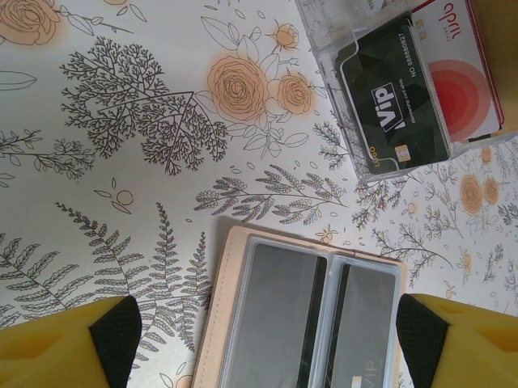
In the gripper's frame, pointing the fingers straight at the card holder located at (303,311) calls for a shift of 0.023 m right and 0.073 m down.
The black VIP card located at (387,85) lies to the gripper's right.
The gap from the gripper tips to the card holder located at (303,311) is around 0.103 m.
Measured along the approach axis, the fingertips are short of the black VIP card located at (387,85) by 0.148 m.
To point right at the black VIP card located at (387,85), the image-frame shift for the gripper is up.
